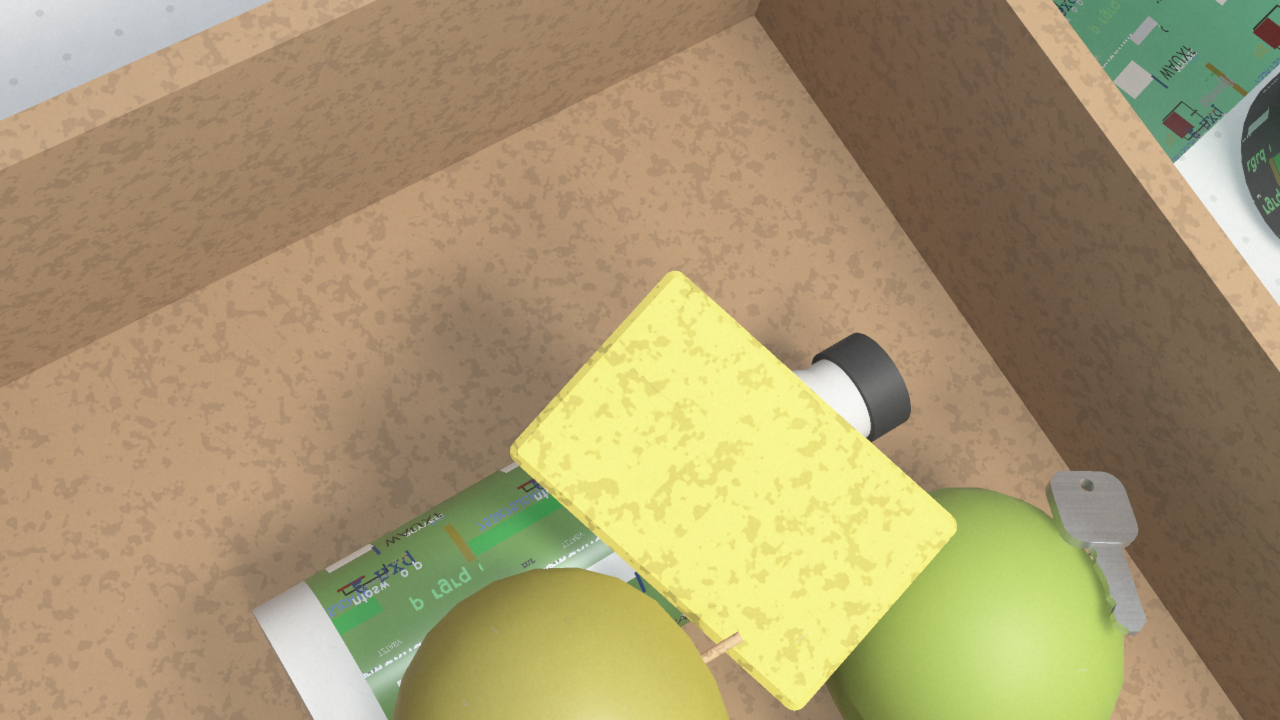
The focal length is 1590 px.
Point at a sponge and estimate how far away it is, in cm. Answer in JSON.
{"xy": [734, 489], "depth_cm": 37.9}
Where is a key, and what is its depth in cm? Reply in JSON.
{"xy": [1100, 533], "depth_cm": 41.1}
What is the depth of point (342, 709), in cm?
38.2
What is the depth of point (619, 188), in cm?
50.5
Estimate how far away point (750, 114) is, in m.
0.521
